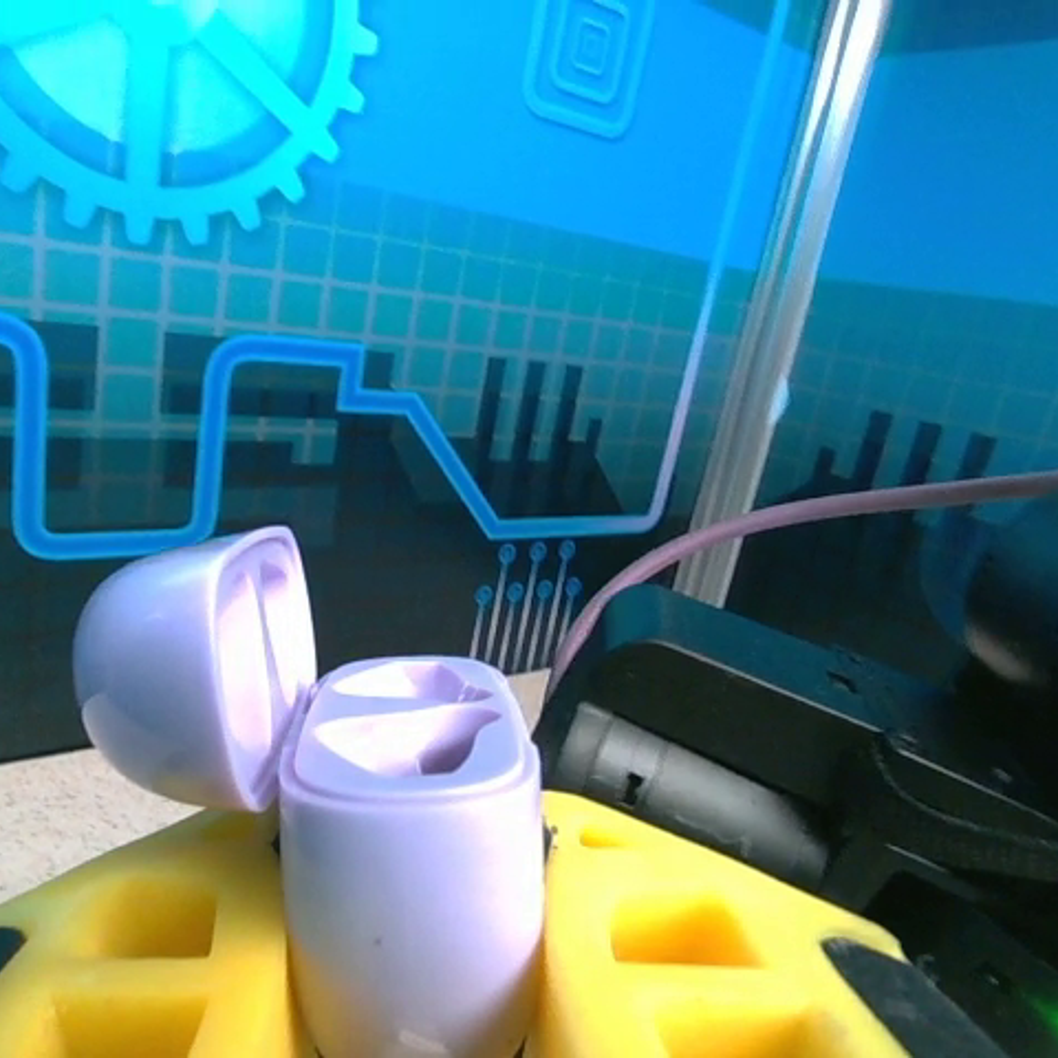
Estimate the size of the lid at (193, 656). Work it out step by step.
Actual size ~ 2.2 cm
Endpoints: (183, 549), (209, 806)
Size in pixels = sqrt((209 - 183)**2 + (806 - 549)**2) = 258 px
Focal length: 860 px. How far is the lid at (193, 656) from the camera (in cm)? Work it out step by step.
Distance = focal length * actual size / size in pixels = 860 * 2.2 / 258 = 7.3 cm
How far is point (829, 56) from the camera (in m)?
0.759
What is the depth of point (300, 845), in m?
0.067
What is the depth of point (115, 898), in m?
0.071
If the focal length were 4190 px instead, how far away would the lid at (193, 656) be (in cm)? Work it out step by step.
Distance = focal length * actual size / size in pixels = 4190 * 2.2 / 258 = 35.7 cm
